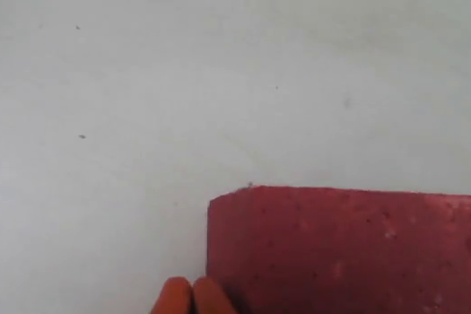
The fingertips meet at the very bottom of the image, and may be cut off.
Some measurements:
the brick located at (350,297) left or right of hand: right
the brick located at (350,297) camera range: 10cm
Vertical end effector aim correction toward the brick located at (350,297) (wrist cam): up
